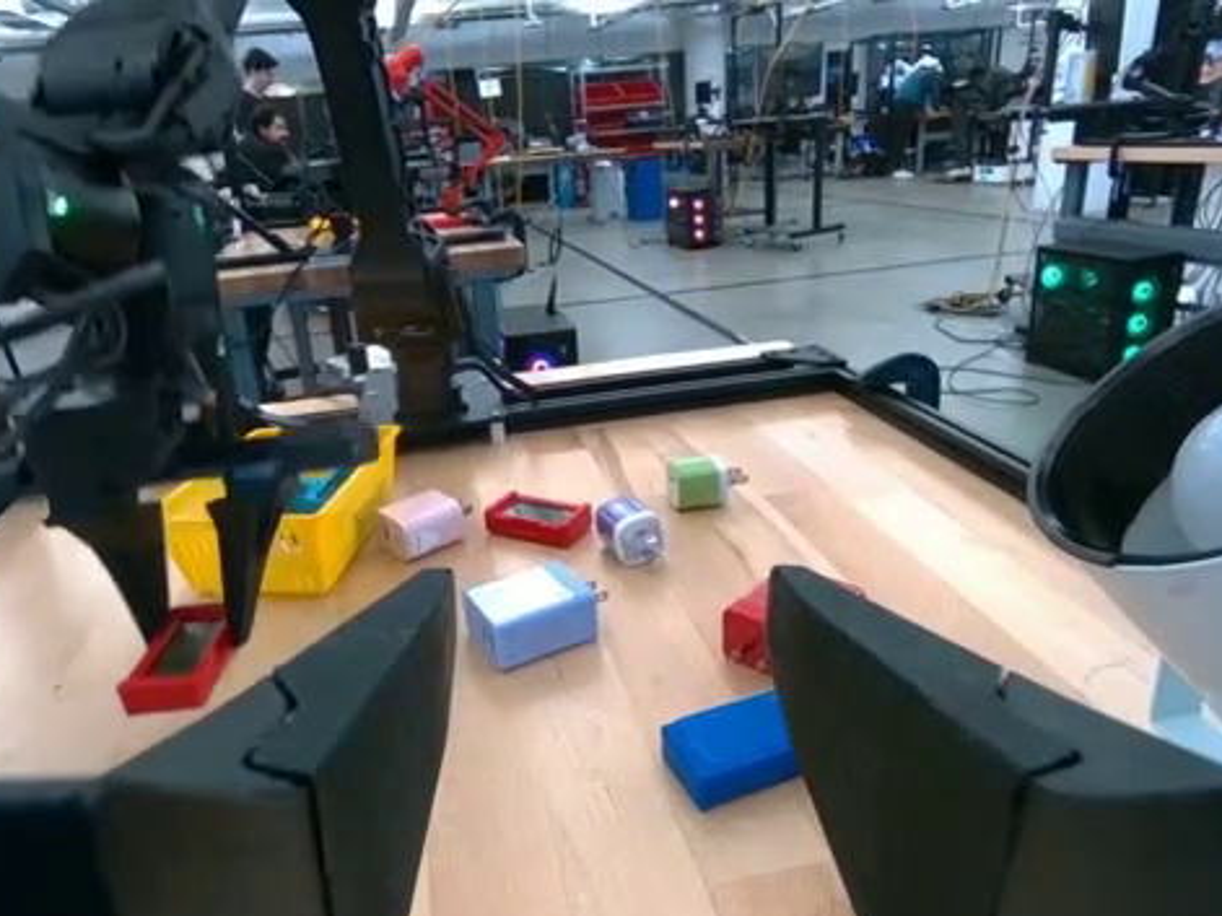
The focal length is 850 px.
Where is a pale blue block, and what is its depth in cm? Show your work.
Position in the image: (530, 611)
Opposite edges: (521, 574), (547, 656)
Apparent span = sqrt((547 - 521)**2 + (656 - 574)**2) = 86 px
True span ~ 4.4 cm
Depth = focal length * true span / apparent span = 850 * 4.4 / 86 = 43.5 cm
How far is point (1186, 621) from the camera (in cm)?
21.3
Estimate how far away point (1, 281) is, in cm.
28.6
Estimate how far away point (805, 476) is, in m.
0.60
